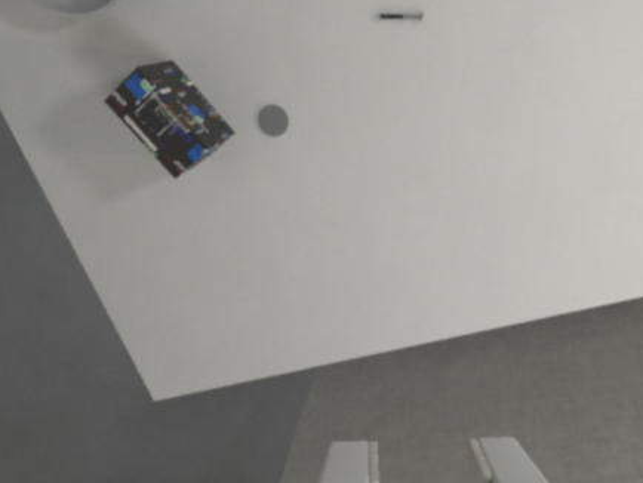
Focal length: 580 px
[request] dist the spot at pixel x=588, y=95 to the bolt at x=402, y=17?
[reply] 14.5 cm
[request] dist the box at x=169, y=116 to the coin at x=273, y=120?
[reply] 8.0 cm
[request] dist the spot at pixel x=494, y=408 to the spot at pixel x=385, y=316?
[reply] 38.8 cm
